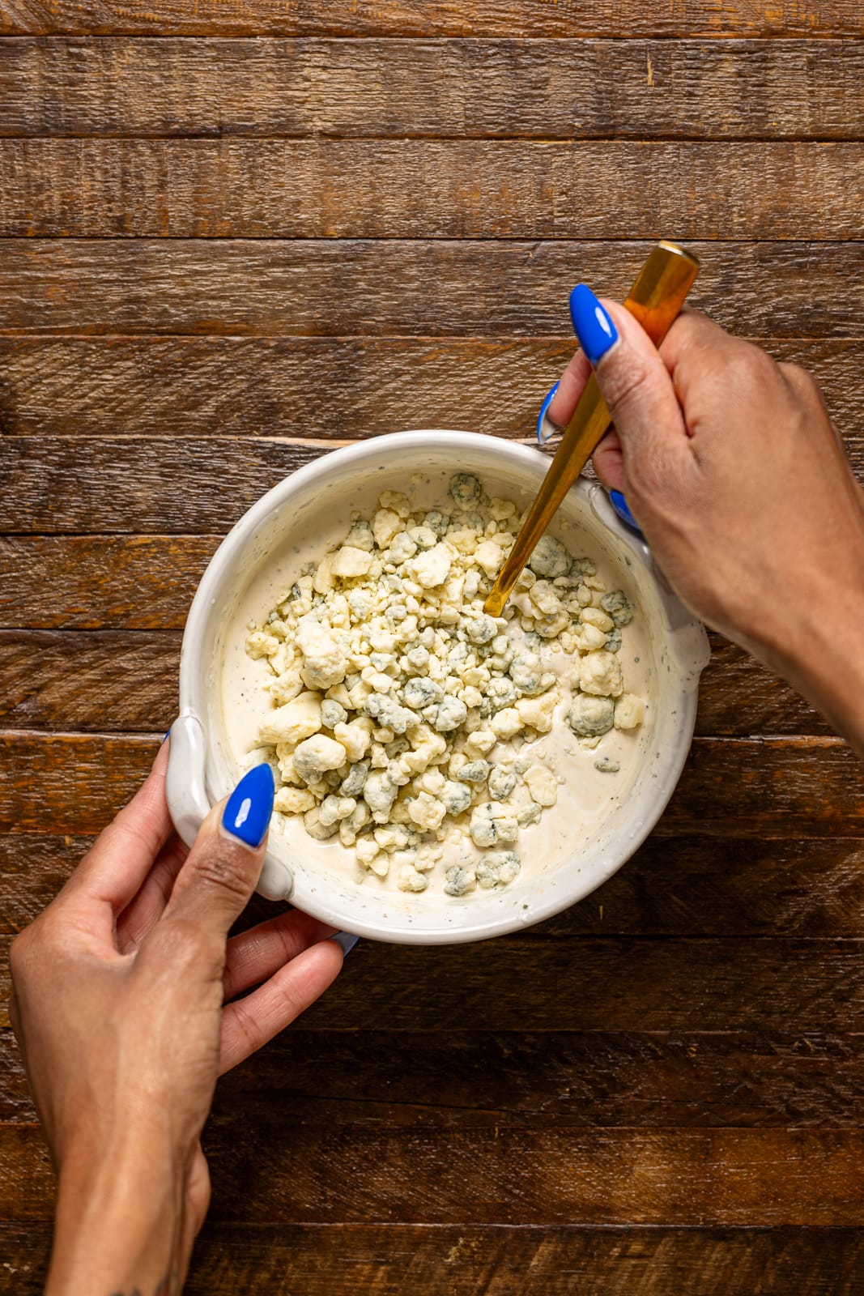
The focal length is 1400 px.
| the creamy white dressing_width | 0.146 m |
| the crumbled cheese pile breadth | 0.128 m |
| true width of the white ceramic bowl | 0.168 m |
